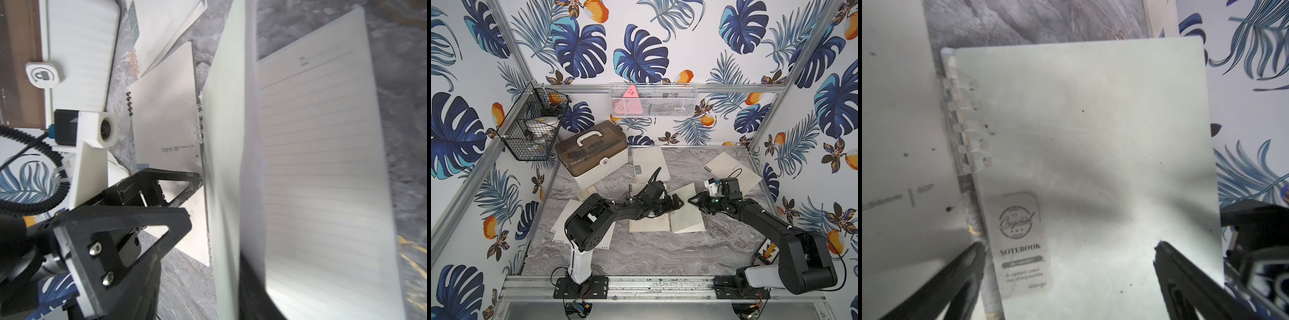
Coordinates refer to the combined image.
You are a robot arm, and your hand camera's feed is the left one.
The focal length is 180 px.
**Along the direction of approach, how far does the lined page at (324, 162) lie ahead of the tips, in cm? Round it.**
5 cm along the approach axis.

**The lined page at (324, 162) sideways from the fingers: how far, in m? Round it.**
Looks like 0.09 m to the right.

